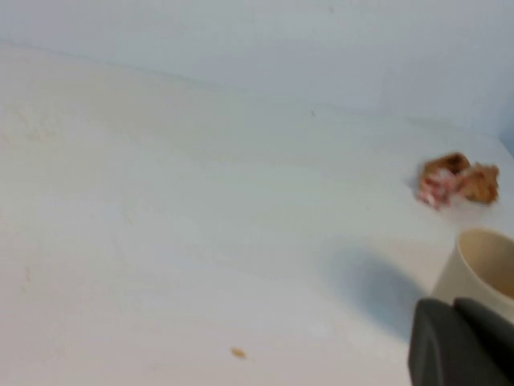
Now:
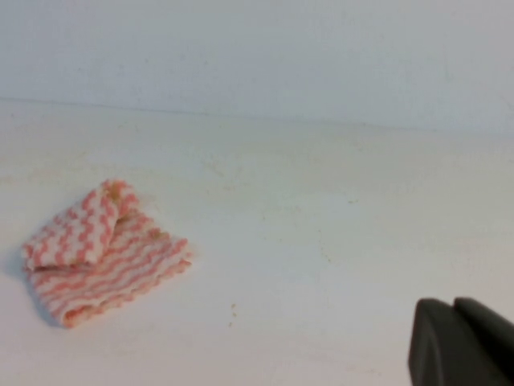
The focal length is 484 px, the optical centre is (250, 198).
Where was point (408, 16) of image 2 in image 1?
out of view
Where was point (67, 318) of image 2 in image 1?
out of view
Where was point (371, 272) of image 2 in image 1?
[171, 230]
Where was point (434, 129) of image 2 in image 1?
[251, 97]
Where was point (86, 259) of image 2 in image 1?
out of view
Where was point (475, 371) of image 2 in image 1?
on the gripper
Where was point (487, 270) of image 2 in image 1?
[268, 230]
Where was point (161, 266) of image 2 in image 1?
out of view
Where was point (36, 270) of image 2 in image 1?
out of view
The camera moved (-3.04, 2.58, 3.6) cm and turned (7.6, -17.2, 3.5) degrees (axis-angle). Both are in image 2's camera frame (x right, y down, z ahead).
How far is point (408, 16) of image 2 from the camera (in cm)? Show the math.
Same point in image 1: out of view, so can't triangulate
Estimated depth ≈ 48.6 cm
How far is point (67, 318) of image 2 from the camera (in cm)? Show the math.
Same point in image 1: out of view, so can't triangulate
Estimated depth ≈ 30.2 cm
